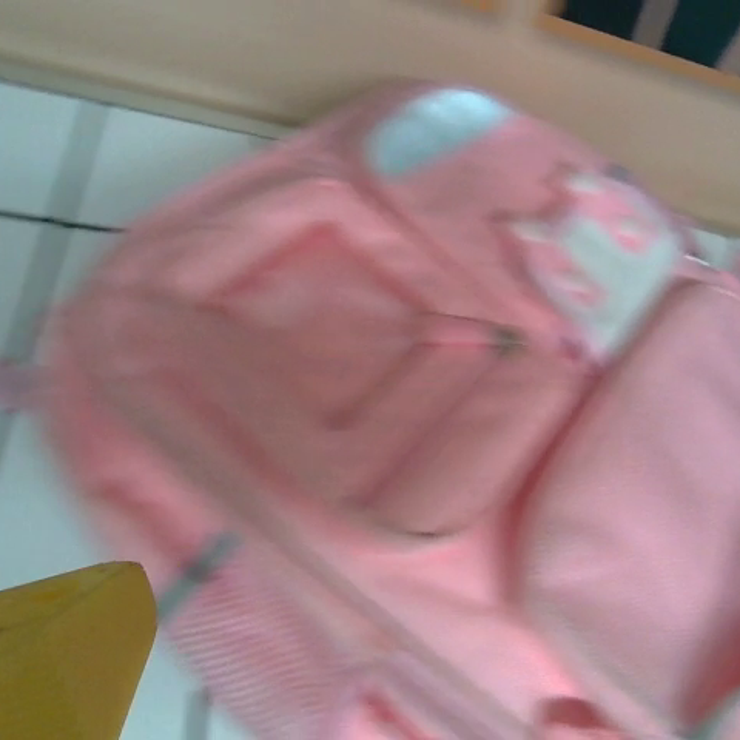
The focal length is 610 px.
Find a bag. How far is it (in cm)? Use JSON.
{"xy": [454, 461], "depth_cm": 22.5}
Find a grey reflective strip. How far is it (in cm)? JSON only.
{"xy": [213, 555], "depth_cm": 23.2}
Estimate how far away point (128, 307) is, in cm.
22.7
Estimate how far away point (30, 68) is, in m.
0.370
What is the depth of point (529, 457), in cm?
23.7
